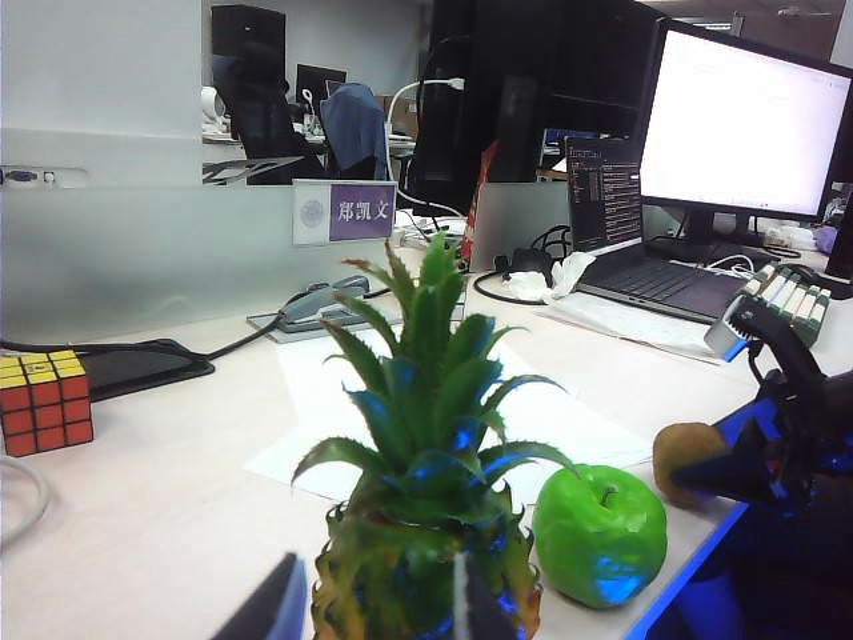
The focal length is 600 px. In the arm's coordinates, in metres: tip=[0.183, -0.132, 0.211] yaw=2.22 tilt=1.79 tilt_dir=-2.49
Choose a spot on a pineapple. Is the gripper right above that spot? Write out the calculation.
Pineapple: pixel (427, 532)
Spot straight below the gripper: below the picture
Gap right in the picture ≈ 0.007 m
Gap up in the picture ≈ 0.114 m
Picture right, in the arm's axes = (cos(yaw), sin(yaw)) = (cos(2.22), sin(2.22)) = (-0.605, 0.797)
Picture up, in the arm's axes = (-sin(yaw), cos(yaw)) = (-0.797, -0.605)
Move = gap right × picture right + gap up × picture up = 0.007 × (-0.605, 0.797) + 0.114 × (-0.797, -0.605) = (-0.095, -0.063) m
New position = tip + move = (0.183, -0.132) + (-0.095, -0.063) = (0.088, -0.195) m
Length of the move = √((-0.095)² + (-0.063)²) = 0.114 m
Lined up (within 0.02 m)? 0.114 ≥ 0.02, so no
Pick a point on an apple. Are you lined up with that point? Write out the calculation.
Apple: pixel (600, 532)
Spot straight below the gripper: below the picture
Gap right in the picture ≈ 0.104 m
Gap up in the picture ≈ 0.208 m
Picture right, in the arm's axes = (cos(yaw), sin(yaw)) = (cos(2.22), sin(2.22)) = (-0.605, 0.797)
Picture up, in the arm's axes = (-sin(yaw), cos(yaw)) = (-0.797, -0.605)
Move = gap right × picture right + gap up × picture up = 0.104 × (-0.605, 0.797) + 0.208 × (-0.797, -0.605) = (-0.229, -0.043) m
New position = tip + move = (0.183, -0.132) + (-0.229, -0.043) = (-0.046, -0.175) m
Length of the move = √((-0.229)² + (-0.043)²) = 0.233 m
Lined up (within 0.02 m)? 0.233 ≥ 0.02, so no
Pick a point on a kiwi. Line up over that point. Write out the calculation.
Kiwi: pixel (687, 459)
Spot straight below the gripper: below the picture
Gap right in the picture ≈ 0.197 m
Gap up in the picture ≈ 0.321 m
Picture right, in the arm's axes = (cos(yaw), sin(yaw)) = (cos(2.22), sin(2.22)) = (-0.605, 0.797)
Picture up, in the arm's axes = (-sin(yaw), cos(yaw)) = (-0.797, -0.605)
Move = gap right × picture right + gap up × picture up = 0.197 × (-0.605, 0.797) + 0.321 × (-0.797, -0.605) = (-0.375, -0.037) m
New position = tip + move = (0.183, -0.132) + (-0.375, -0.037) = (-0.192, -0.169) m
Length of the move = √((-0.375)² + (-0.037)²) = 0.377 m
Lined up to begin with (within 0.02 m)? 0.377 ≥ 0.02, so no
